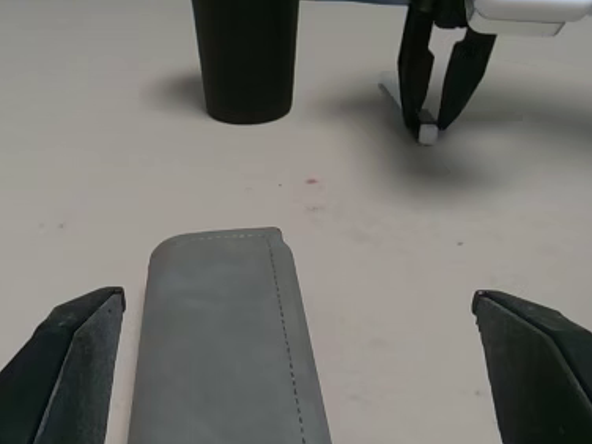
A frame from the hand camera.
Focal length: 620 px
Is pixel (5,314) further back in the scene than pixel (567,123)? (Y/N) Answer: N.
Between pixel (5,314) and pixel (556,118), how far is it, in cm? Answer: 35 cm.
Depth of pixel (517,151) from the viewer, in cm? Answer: 37 cm.
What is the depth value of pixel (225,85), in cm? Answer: 39 cm.
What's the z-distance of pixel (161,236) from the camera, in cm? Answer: 29 cm.
